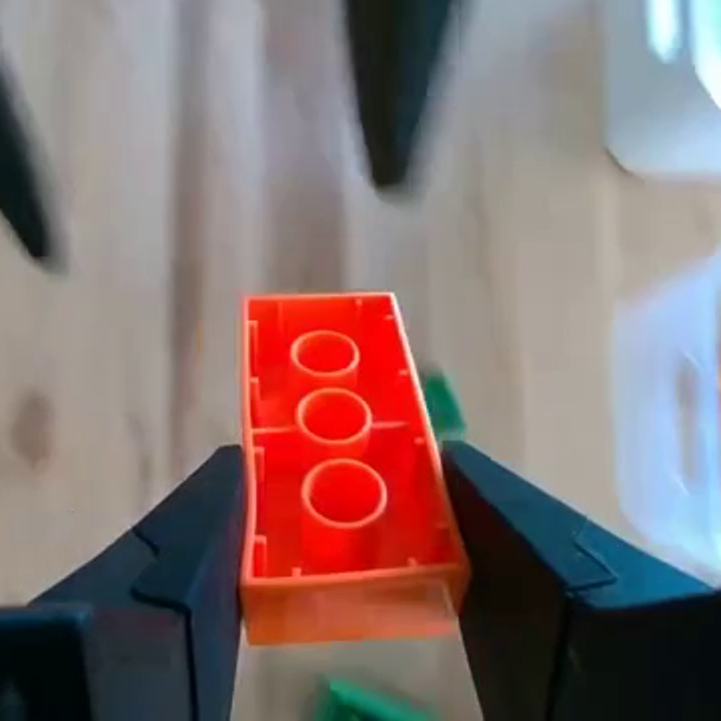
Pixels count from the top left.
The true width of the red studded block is 1.2 inches.
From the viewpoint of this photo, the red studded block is 3.8 inches away.
